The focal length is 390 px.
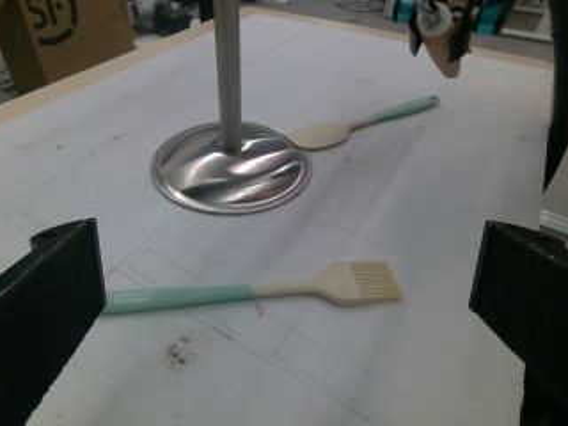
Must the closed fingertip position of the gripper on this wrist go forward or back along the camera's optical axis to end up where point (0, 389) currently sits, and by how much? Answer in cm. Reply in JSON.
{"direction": "back", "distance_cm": 5.8}

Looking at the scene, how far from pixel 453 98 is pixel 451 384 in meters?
0.38

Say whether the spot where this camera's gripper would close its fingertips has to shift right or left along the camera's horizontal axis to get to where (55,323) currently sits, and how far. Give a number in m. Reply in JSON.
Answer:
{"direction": "left", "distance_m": 0.044}

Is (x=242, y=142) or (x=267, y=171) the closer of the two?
(x=267, y=171)

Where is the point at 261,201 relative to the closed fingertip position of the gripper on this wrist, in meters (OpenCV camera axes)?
(-0.018, -0.016, 0.201)

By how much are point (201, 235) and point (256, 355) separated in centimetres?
10.4

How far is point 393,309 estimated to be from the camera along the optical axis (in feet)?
0.82

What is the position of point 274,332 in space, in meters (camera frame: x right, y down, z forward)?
(-0.006, 0.071, 0.229)

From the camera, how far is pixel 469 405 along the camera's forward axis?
20.9cm

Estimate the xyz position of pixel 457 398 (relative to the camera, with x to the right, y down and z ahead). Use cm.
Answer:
(9.0, 9.8, 21.1)

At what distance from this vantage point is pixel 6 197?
0.980 ft

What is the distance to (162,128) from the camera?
0.40m

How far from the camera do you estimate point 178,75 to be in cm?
50.1

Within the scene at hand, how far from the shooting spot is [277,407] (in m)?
0.20

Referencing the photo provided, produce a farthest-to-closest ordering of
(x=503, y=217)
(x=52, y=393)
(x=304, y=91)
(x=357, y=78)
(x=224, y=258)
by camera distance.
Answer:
1. (x=357, y=78)
2. (x=304, y=91)
3. (x=503, y=217)
4. (x=224, y=258)
5. (x=52, y=393)

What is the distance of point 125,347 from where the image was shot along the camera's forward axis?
21.2 cm

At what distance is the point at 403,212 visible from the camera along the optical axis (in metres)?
0.32

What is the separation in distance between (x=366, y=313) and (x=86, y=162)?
0.914 ft

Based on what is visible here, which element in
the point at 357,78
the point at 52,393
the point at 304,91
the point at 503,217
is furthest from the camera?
the point at 357,78

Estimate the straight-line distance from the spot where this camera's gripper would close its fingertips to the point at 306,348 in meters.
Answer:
0.13

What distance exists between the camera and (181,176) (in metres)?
0.33

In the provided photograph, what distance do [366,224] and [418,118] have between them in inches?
7.93

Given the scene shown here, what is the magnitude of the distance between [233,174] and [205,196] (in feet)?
0.12

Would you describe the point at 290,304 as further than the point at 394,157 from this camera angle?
No

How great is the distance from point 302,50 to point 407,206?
0.37 metres

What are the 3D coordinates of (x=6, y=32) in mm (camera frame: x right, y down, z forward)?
(-1112, -724, 1424)

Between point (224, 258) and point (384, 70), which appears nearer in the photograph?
point (224, 258)
